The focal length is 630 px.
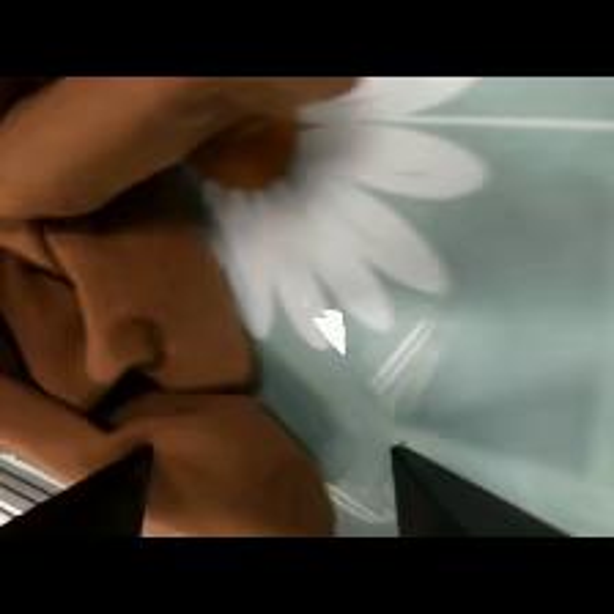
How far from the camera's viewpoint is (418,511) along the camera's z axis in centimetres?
17.2

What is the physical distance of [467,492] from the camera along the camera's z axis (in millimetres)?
156

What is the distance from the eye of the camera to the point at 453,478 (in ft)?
0.544
